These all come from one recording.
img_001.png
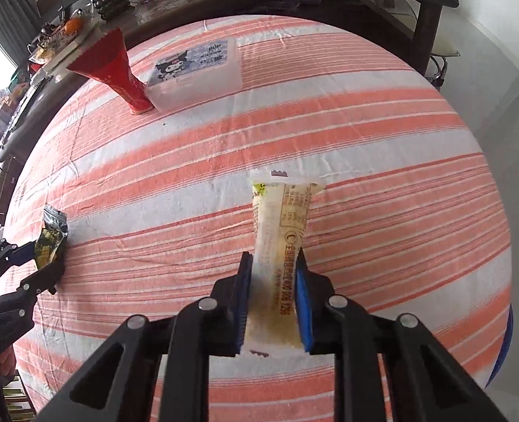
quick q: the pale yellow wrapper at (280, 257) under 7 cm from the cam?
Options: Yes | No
No

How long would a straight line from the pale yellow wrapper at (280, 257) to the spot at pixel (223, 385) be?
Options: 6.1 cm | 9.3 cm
9.3 cm

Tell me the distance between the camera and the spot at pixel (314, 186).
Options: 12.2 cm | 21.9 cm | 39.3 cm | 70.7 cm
12.2 cm

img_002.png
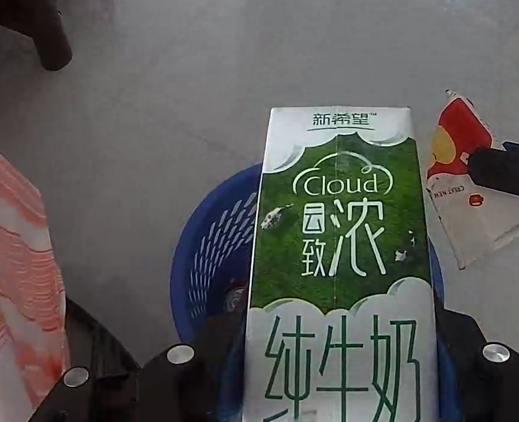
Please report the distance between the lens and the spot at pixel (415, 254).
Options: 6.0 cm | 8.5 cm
8.5 cm

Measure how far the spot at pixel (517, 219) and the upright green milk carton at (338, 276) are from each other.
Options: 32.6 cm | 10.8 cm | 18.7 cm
10.8 cm

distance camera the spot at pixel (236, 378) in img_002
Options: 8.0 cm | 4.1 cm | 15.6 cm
8.0 cm

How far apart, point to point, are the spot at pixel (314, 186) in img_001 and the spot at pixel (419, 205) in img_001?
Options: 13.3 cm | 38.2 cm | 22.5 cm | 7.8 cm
7.8 cm

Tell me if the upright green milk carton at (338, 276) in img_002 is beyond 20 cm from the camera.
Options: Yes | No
No

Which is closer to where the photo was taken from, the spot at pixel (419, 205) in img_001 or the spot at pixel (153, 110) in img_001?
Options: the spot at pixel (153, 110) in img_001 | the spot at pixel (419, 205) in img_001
the spot at pixel (419, 205) in img_001

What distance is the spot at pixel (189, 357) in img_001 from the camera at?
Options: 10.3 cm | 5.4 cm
5.4 cm

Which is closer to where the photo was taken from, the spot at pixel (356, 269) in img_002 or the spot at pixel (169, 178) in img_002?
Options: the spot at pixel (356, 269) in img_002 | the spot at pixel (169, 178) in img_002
the spot at pixel (356, 269) in img_002

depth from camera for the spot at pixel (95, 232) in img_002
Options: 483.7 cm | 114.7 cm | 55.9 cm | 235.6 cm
55.9 cm

